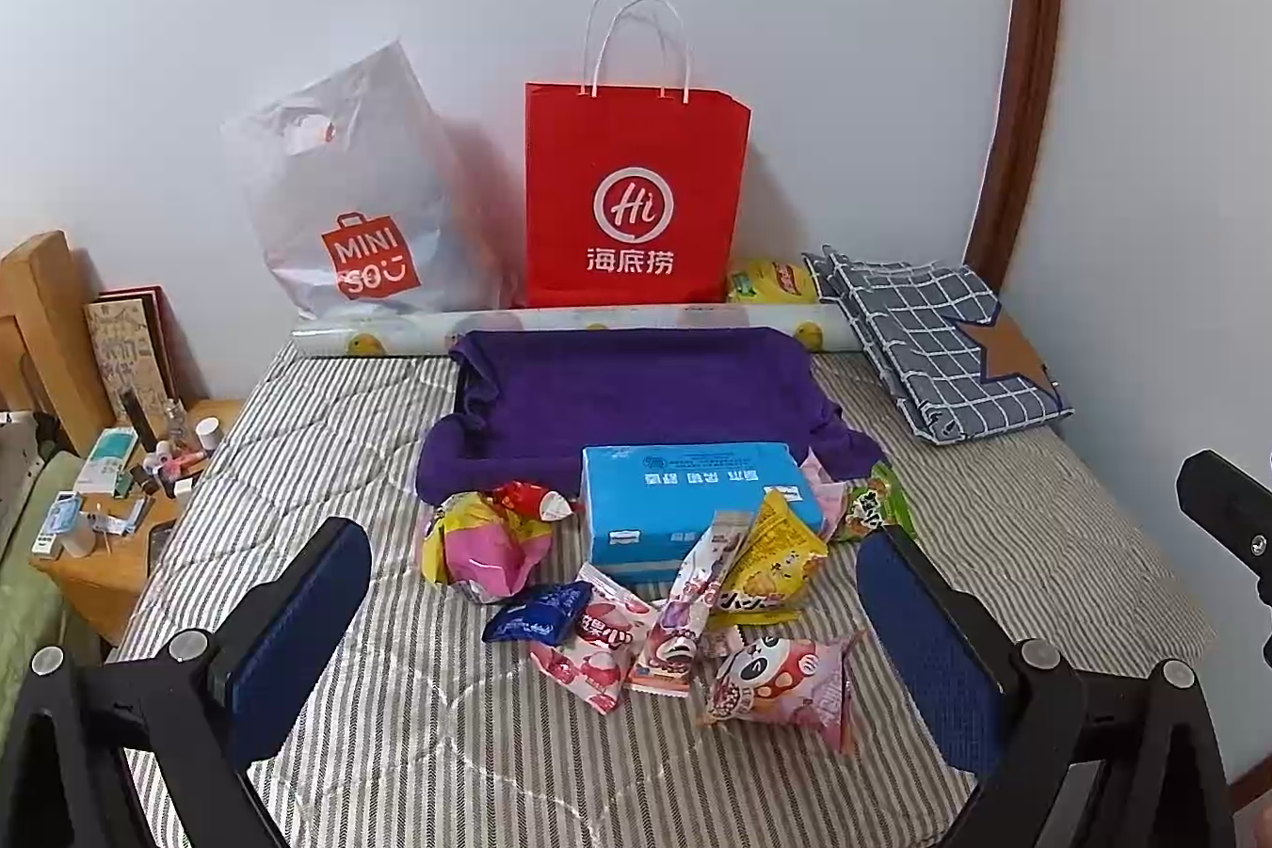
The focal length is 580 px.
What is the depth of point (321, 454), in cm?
46.0
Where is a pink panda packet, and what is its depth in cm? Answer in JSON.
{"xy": [588, 664], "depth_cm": 29.5}
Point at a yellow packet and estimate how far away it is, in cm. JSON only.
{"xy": [781, 553], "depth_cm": 30.6}
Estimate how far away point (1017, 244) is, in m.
0.721
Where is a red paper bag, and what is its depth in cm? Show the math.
Position in the image: (636, 176)
Edge pixels: (525, 179), (741, 176)
Size in the image = sqrt((741 - 525)^2 + (179 - 176)^2) = 216 px
Actual size: about 22.8 cm
Depth = focal length * actual size / size in the image = 580 * 22.8 / 216 = 61.2 cm
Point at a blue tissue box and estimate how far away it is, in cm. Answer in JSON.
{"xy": [651, 499], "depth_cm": 36.5}
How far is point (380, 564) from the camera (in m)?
0.369
